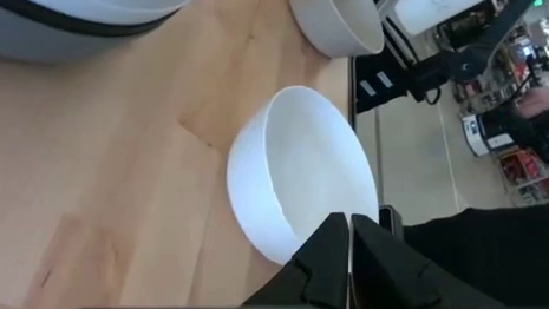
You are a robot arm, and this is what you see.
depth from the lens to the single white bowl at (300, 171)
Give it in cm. 39.0 cm.
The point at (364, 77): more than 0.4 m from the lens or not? Yes.
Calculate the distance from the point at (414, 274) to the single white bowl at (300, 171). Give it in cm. 32.4 cm.
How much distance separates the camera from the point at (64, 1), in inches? 6.6 in.
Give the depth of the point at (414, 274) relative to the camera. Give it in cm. 6.6 cm.
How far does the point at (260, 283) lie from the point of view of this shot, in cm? 30.2 cm.
